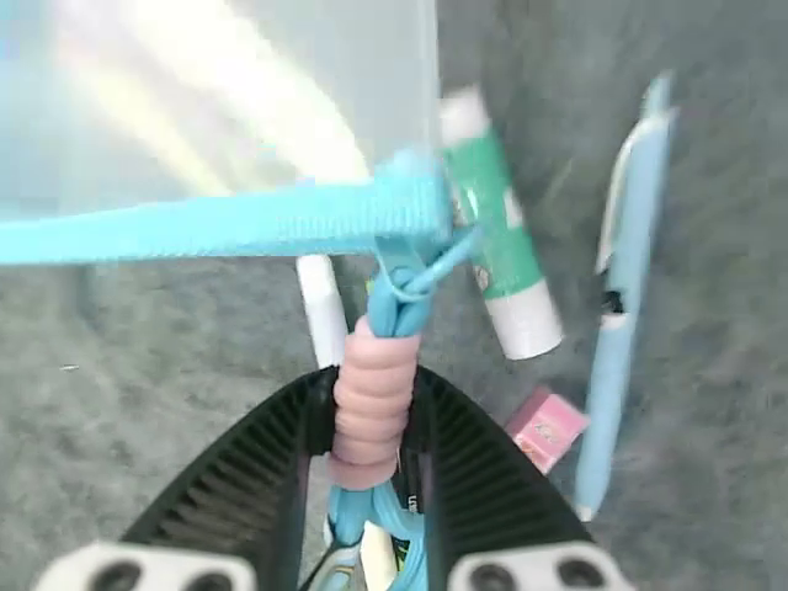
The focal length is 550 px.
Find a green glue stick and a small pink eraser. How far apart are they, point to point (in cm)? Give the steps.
Green glue stick: at (493, 233), depth ~ 16.9 cm
Small pink eraser: at (547, 429), depth ~ 18.4 cm
Offset across the image ~ 6.6 cm
Depth offset = 18.4 - 16.9 = 1.5 cm
Total distance = sqrt(offset across the image**2 + depth offset**2) = sqrt(6.6**2 + 1.5**2) = 6.8 cm
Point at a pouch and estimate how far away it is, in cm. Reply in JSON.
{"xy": [221, 112], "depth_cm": 17.4}
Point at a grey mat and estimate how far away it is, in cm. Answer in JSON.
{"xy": [149, 357], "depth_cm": 19.2}
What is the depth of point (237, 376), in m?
0.194
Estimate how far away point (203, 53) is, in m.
0.170
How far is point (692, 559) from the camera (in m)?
0.207
